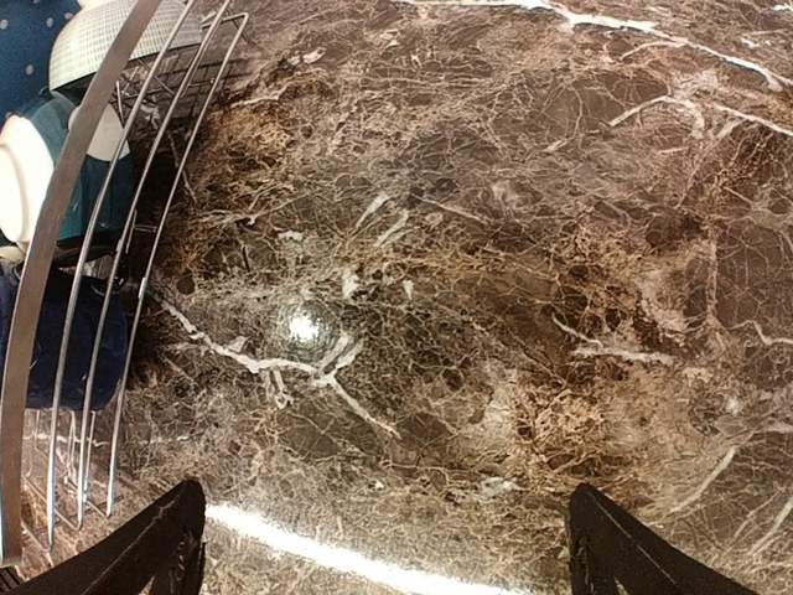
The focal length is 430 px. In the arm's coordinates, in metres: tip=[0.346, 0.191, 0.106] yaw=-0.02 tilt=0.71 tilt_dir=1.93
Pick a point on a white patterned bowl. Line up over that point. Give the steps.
White patterned bowl: at (83, 42)
Spot straight below the gripper: (451, 453)
Gap right in the image ≈ -0.172 m
Gap up in the image ≈ 0.210 m
Image right, in the arm's axes = (cos(yaw), sin(yaw)) = (cos(-0.02), sin(-0.02)) = (1.000, -0.020)
Image up, in the arm's axes = (-sin(yaw), cos(yaw)) = (0.020, 1.000)
Move = gap right * image right + gap up * image up = -0.172 * (1.000, -0.020) + 0.210 * (0.020, 1.000) = (-0.168, 0.213) m
New position = tip + move = (0.346, 0.191) + (-0.168, 0.213) = (0.178, 0.404) m
Length of the move = sqrt((-0.168)^2 + 0.213^2) = 0.271 m
Already lined up (within 0.02 m)? 0.271 >= 0.02, so no
